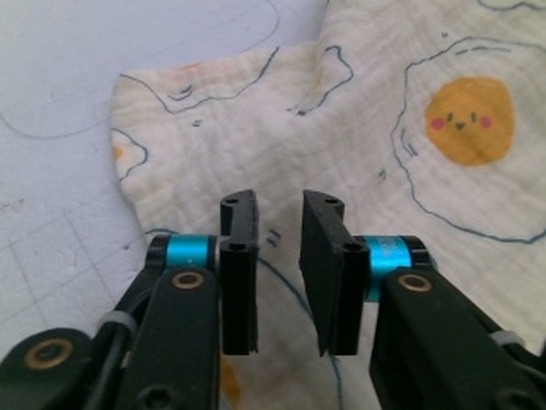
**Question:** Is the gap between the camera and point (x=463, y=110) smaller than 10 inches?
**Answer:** yes

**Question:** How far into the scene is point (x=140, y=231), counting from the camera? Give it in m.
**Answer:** approximately 0.121 meters

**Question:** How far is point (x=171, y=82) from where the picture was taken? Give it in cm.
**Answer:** approximately 16.4 centimeters

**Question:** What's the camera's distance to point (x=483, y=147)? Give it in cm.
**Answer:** approximately 14.5 centimeters

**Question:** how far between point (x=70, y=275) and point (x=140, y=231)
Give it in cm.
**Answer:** approximately 2.6 centimeters

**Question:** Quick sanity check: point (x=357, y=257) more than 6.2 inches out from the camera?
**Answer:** no

